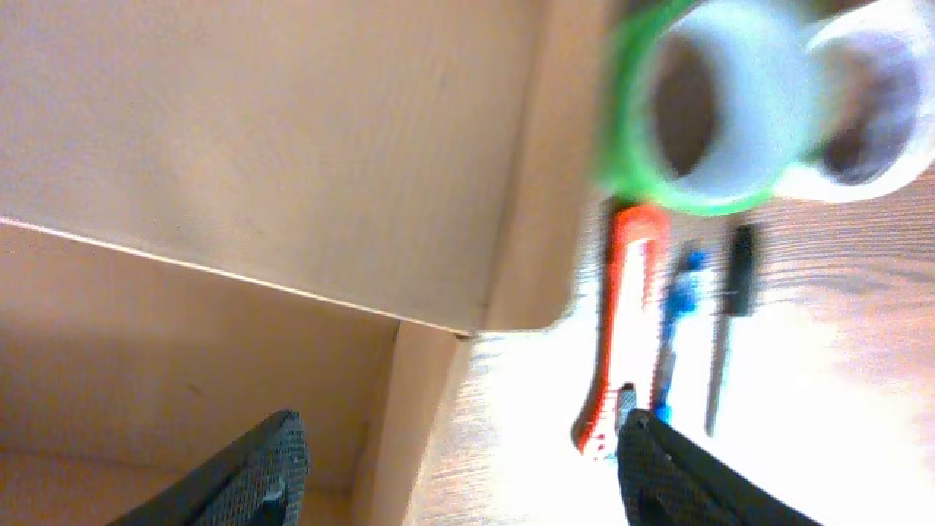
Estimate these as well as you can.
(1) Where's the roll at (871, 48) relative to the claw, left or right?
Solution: Right
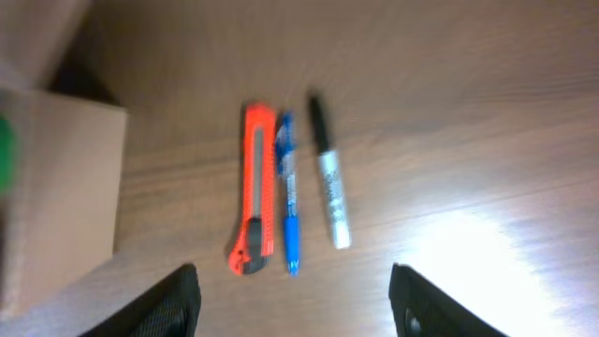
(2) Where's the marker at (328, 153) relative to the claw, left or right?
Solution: Right
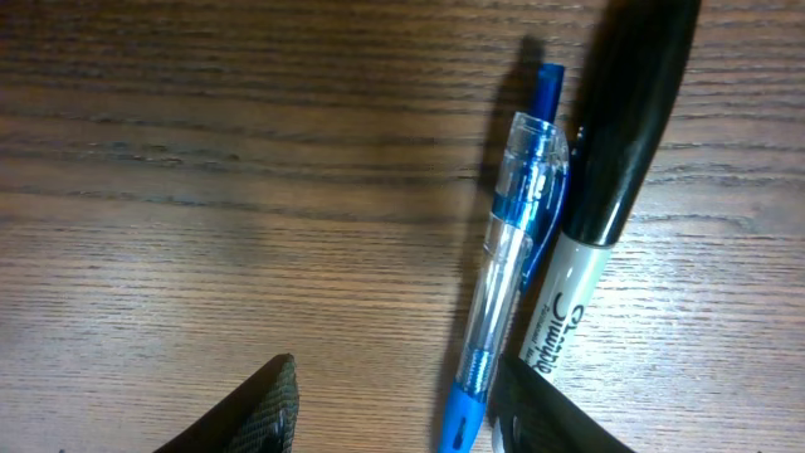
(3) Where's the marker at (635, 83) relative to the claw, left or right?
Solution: Right
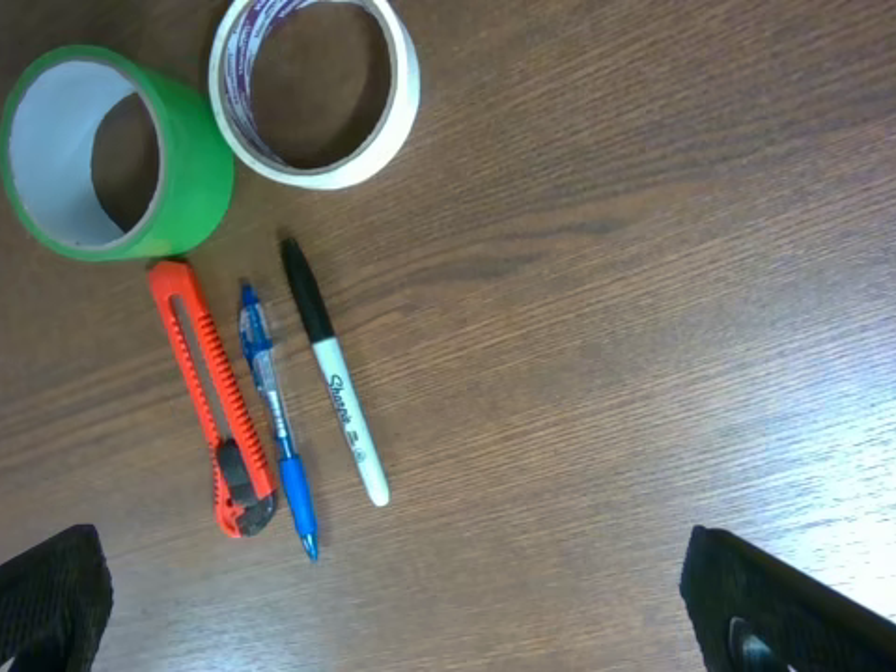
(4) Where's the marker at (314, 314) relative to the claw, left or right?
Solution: Left
